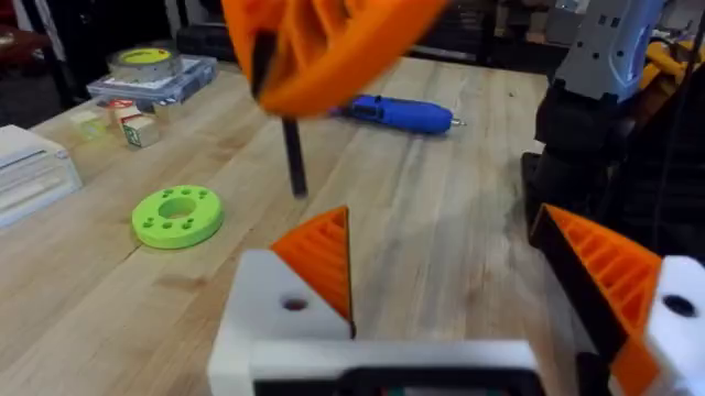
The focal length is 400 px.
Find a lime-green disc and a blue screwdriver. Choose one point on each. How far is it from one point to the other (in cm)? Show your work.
Lime-green disc: pixel (177, 216), depth ≈ 43.4 cm
Blue screwdriver: pixel (420, 117), depth ≈ 59.4 cm
Offset across the image ≈ 32.3 cm
Depth offset = 59.4 − 43.4 = 16.0 cm
Straight-line distance = √(offset across the image² + depth offset²) = √(32.3² + 16.0²) = 36.0 cm
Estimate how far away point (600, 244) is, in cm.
16.7
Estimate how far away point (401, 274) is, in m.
0.385
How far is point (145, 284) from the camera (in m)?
0.362
